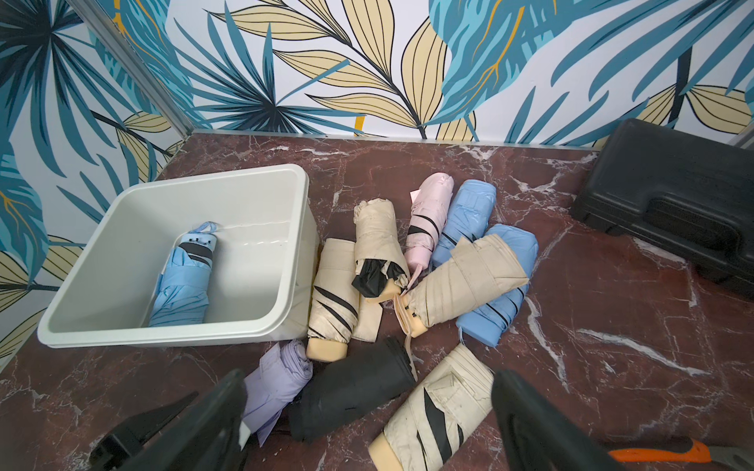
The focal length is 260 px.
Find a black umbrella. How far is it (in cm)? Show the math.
Pixel: (350, 391)
Opposite edges: (288, 419), (410, 357)
Size in the image = sqrt((410 - 288)^2 + (419 - 357)^2) = 137 px
Physical size: about 15.8 cm
Depth = focal length * physical size / size in the image = 260 * 15.8 / 137 = 30.0 cm
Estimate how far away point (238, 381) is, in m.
0.09
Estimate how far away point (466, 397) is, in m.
0.29
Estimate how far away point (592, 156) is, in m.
0.49
